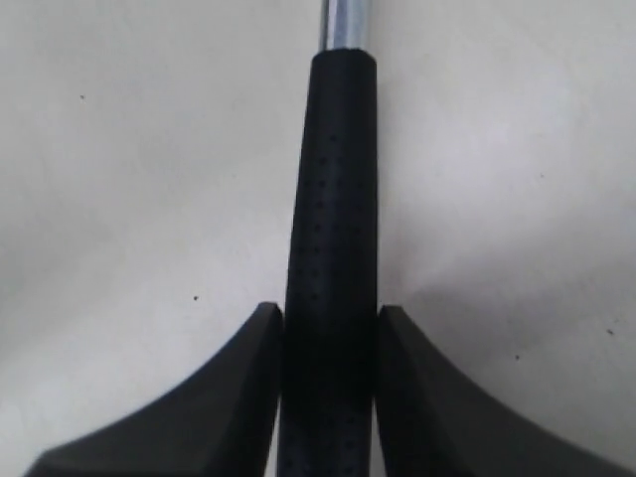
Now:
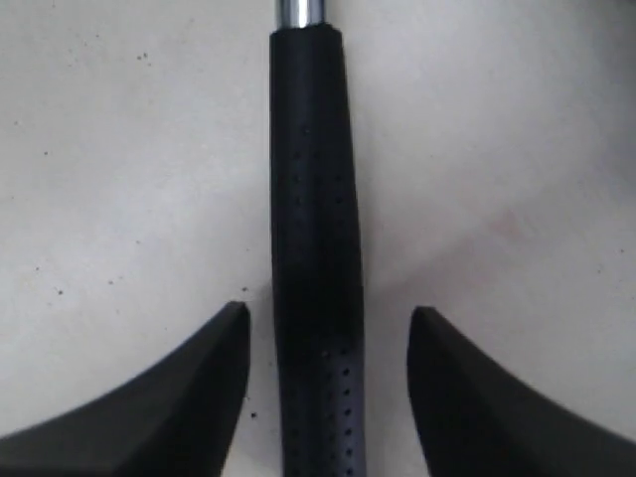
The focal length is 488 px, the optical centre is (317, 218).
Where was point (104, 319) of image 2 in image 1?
out of view
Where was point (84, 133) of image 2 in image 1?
out of view
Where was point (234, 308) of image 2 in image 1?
on the gripper
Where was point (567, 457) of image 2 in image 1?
on the gripper
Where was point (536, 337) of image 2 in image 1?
out of view
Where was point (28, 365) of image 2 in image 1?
out of view
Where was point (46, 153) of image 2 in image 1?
out of view
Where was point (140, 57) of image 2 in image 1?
out of view
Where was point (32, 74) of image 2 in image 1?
out of view
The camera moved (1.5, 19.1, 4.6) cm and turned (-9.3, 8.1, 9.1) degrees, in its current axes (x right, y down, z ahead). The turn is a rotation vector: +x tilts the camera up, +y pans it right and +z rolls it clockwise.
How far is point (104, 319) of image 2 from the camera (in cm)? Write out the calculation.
In image 1: out of view, so can't triangulate
Estimated depth ≈ 14.1 cm
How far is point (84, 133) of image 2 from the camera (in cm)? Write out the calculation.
In image 1: out of view, so can't triangulate
Estimated depth ≈ 13.3 cm
